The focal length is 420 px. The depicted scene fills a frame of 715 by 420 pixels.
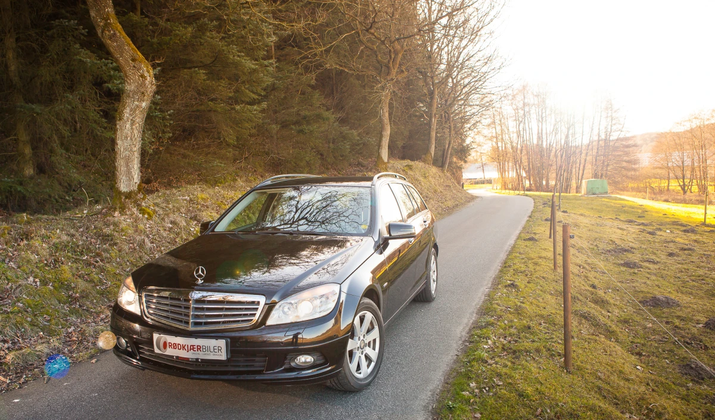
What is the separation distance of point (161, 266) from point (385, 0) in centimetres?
1557

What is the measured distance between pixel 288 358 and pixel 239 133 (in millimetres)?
9915

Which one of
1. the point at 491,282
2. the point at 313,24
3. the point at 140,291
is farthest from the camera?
the point at 313,24

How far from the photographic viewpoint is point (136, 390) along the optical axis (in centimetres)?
337

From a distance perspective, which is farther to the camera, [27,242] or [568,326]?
[27,242]

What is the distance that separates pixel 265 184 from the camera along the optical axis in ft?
16.5

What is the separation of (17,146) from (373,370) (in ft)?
30.0

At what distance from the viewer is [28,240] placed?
588cm

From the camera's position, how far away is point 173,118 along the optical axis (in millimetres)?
10656

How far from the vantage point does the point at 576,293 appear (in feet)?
24.0

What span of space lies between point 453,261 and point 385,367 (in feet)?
16.5

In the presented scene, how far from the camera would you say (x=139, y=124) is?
7785 mm

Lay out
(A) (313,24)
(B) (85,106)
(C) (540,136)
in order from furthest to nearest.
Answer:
(C) (540,136)
(A) (313,24)
(B) (85,106)

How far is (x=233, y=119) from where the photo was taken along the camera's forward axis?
11.0 metres

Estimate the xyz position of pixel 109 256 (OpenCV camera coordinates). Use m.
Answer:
(-3.78, 0.71, 6.39)

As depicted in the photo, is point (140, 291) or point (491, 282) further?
point (491, 282)

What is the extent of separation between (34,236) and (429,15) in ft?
61.7

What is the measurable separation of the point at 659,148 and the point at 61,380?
202 feet

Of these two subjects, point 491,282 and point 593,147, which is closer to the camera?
point 491,282

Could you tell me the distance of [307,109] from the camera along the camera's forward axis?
14594 mm

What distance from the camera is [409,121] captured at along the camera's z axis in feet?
101

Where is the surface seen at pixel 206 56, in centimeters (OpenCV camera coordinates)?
(-354, -360, 981)

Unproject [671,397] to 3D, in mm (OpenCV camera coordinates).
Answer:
(3022, 1804, 4027)
